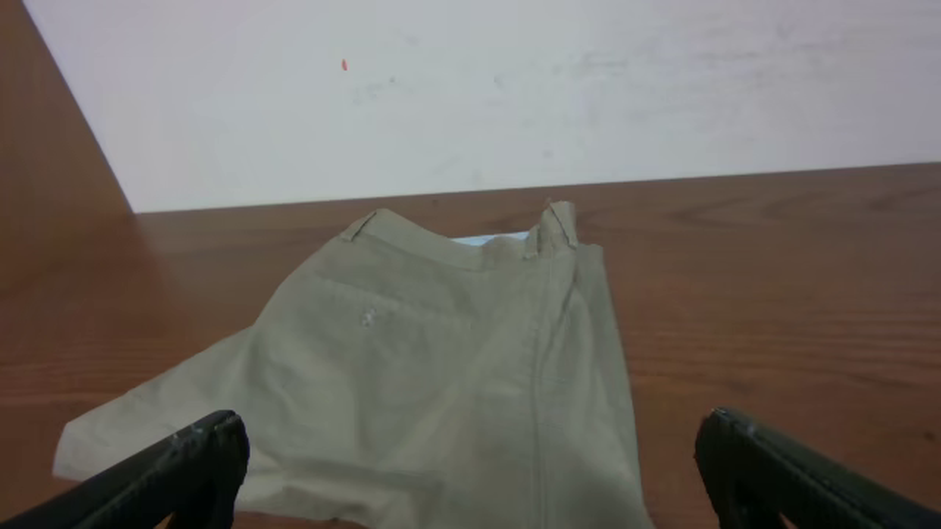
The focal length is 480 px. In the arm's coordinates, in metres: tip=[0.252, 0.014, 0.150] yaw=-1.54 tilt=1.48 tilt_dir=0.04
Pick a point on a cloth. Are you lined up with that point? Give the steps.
Cloth: at (419, 379)
Going straight down, the gripper lands: below the image
Offset right in the image ≈ -0.043 m
Offset up in the image ≈ 0.148 m
Image right, in the arm's axes = (cos(yaw), sin(yaw)) = (cos(-1.54), sin(-1.54)) = (0.031, -1.000)
Image up, in the arm's axes = (-sin(yaw), cos(yaw)) = (1.000, 0.031)
Move = offset right * image right + offset up * image up = -0.043 * (0.031, -1.000) + 0.148 * (1.000, 0.031) = (0.147, 0.048) m
New position = tip + move = (0.252, 0.014) + (0.147, 0.048) = (0.399, 0.062) m
Distance to move = sqrt(0.147^2 + 0.048^2) = 0.155 m
Lined up (within 0.02 m)? 0.155 >= 0.02, so no
